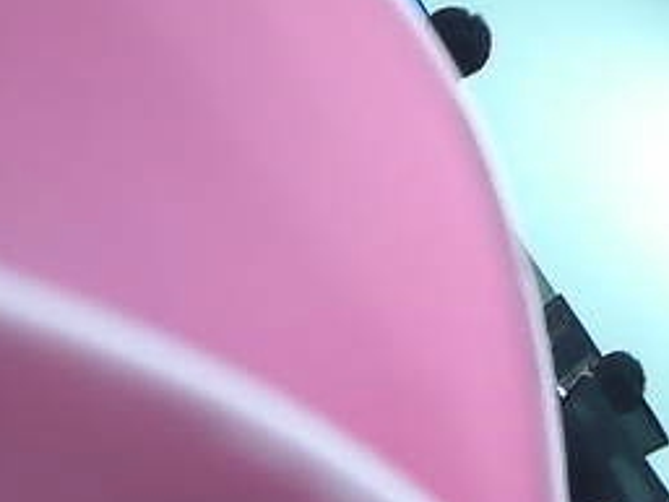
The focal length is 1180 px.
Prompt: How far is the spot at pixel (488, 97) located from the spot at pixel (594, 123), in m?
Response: 0.42 m

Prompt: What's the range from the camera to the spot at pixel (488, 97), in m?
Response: 4.34 m

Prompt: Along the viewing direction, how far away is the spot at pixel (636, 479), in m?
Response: 2.27 m

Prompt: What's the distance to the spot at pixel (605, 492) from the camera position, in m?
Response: 2.35 m

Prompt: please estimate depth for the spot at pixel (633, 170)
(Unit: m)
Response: 4.36 m

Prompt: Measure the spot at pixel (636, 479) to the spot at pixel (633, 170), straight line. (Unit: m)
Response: 2.29 m

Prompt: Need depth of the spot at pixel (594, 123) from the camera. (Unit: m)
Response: 4.36 m

